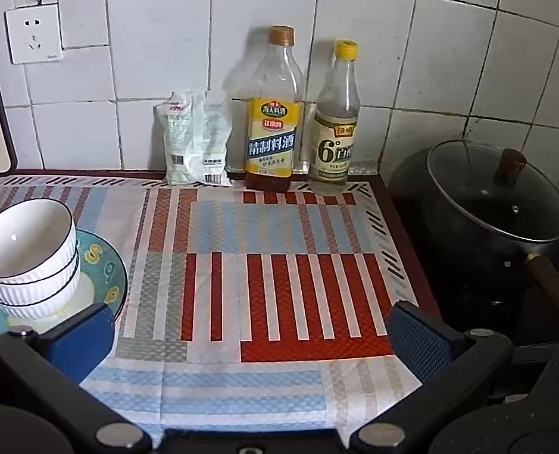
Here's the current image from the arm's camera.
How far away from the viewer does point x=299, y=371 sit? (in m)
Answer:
roughly 0.47 metres
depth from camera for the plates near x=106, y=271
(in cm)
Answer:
roughly 50 centimetres
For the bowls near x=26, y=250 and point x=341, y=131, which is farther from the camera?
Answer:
point x=341, y=131
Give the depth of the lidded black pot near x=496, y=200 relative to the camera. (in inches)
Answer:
roughly 23 inches
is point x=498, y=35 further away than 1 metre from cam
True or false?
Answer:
false
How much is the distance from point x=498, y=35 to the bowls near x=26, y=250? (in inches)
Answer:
roughly 30 inches
